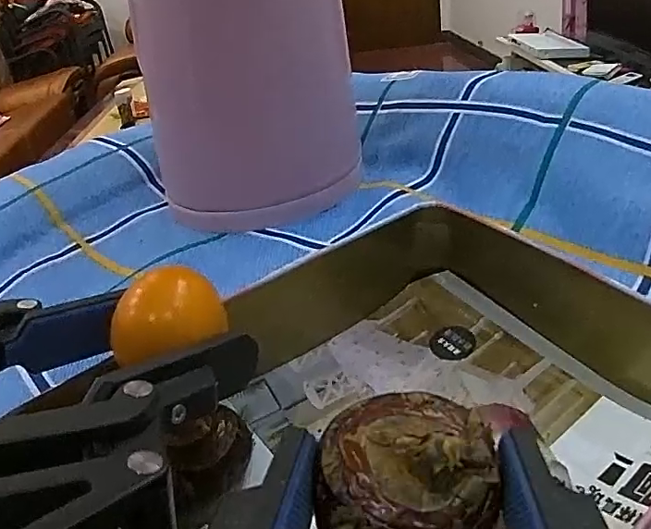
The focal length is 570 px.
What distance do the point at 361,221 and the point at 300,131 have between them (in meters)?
0.065

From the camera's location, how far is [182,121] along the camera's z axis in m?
0.325

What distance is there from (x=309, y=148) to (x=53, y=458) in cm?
26.1

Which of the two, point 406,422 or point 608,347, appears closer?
point 406,422

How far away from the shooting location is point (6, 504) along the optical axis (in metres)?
0.081

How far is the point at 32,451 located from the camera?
0.325 ft

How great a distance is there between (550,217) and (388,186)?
108 millimetres

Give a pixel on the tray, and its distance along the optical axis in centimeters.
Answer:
(573, 301), 19.5 centimeters

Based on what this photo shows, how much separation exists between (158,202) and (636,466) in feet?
1.136

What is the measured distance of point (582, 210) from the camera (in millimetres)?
284

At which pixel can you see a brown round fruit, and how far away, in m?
(409, 481), 0.101 m

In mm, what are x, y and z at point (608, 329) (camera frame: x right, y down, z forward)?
(101, 23, 184)

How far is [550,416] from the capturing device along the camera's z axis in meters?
0.188

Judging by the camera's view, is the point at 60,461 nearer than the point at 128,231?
Yes

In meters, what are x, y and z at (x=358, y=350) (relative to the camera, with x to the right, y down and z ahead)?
(0.013, 0.036, 0.233)

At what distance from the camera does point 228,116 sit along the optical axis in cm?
31.5

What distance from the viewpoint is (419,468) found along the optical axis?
10.2cm

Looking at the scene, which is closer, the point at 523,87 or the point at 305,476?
the point at 305,476

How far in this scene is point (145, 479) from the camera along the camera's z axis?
0.094 m
